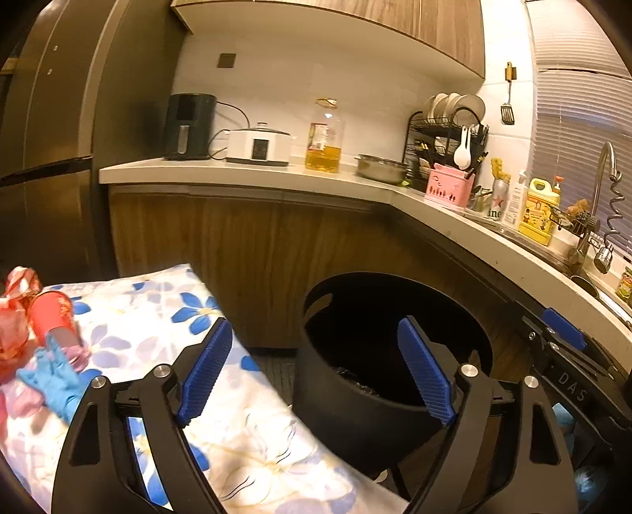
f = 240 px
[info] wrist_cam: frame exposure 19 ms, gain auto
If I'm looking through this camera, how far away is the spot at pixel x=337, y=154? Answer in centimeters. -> 100.9 centimeters
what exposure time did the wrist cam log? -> 19 ms
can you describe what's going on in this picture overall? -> it's a kitchen with a curved pale counter over wood-look cabinets, holding small appliances, a dish rack, bottles and a sink. in front there's a big open black bin next to a table covered in a flowery cloth with some gloves and reddish items on it. a black gripper with blue pads reaches in from the bottom.
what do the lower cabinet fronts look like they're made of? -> wood or wood-look panels
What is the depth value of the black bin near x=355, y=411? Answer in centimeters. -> 16.2 centimeters
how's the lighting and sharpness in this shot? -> it's fairly evenly lit and mostly sharp, with the inside of the bin quite dark.
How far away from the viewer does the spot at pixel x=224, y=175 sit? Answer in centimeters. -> 64.2 centimeters
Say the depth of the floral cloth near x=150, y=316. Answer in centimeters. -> 28.7 centimeters
